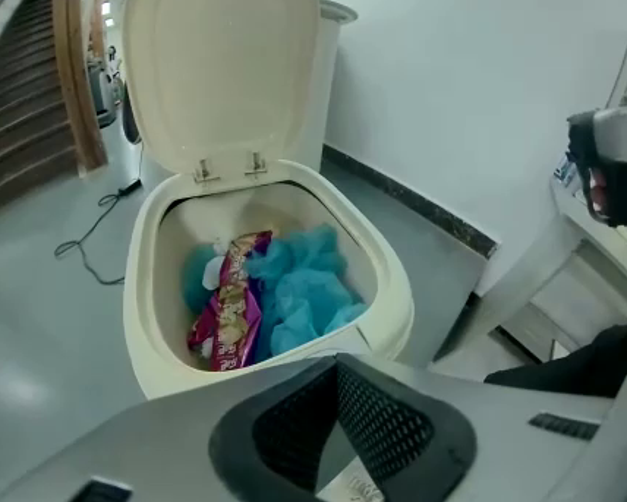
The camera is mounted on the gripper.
(1) In this picture, how far from the camera is the pink wrapper at [227, 309]? Answer in a sentence.
Solution: The distance between the lens and the pink wrapper at [227, 309] is 257 millimeters.
(2) The spot at pixel [371, 75] is how far from the camera? Answer in a sentence.
Solution: The spot at pixel [371, 75] lies at roughly 881 millimeters from the camera.
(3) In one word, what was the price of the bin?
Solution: Unknown
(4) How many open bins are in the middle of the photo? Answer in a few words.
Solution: Just one
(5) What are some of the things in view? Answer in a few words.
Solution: Open bin, snack wrapper, blue crumpled material, black cable, stairs
(6) I'm trying to tell which is farther from the camera, the spot at pixel [268, 183] or the spot at pixel [478, 255]. Answer in a sentence.
Solution: In terms of distance to the camera, between the spot at pixel [268, 183] and the spot at pixel [478, 255] the larger belongs to the spot at pixel [478, 255].
